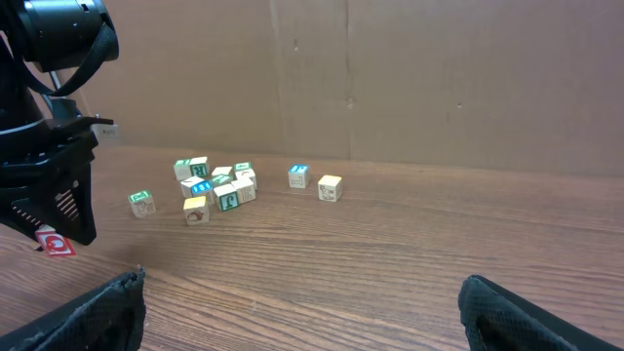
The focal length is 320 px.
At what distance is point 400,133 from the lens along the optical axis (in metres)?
0.592

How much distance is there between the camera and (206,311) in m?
0.324

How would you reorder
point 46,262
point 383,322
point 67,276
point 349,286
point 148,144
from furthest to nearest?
1. point 148,144
2. point 46,262
3. point 67,276
4. point 349,286
5. point 383,322

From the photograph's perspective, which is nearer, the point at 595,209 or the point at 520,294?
the point at 520,294

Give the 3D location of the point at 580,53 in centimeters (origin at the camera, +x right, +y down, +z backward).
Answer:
(39.2, -17.5, -45.2)

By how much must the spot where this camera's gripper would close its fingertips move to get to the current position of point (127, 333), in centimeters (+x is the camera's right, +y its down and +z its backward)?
(-4.9, 0.8, 1.1)

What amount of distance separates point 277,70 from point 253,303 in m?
0.454

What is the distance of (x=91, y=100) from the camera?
87.4 centimetres

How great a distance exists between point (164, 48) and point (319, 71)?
0.371 m

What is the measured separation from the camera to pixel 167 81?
29.30 inches

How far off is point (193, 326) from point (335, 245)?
18.6cm

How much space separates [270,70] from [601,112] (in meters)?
0.554

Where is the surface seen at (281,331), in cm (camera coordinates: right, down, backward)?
(-2.6, 14.8, -29.6)

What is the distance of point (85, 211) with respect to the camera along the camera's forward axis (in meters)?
0.296

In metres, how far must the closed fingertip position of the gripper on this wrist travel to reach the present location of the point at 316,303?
0.248

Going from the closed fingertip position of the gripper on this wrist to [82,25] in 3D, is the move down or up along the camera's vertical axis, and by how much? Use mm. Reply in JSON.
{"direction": "up", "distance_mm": 150}

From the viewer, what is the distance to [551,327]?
63mm

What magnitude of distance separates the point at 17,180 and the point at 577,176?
0.718 m

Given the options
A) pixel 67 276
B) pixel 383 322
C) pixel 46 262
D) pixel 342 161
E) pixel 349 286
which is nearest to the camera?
pixel 383 322

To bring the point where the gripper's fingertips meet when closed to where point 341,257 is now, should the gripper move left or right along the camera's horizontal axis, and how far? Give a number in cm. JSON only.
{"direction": "right", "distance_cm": 4.0}

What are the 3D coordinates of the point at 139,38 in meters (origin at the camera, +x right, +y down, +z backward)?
(-0.388, -0.312, -0.720)

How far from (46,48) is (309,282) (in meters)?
0.312

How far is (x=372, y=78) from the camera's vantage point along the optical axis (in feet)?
1.869

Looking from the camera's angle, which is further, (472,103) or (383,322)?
(472,103)

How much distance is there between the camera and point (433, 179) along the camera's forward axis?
0.545 m

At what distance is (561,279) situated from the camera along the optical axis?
0.326m

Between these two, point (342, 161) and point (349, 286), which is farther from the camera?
point (342, 161)
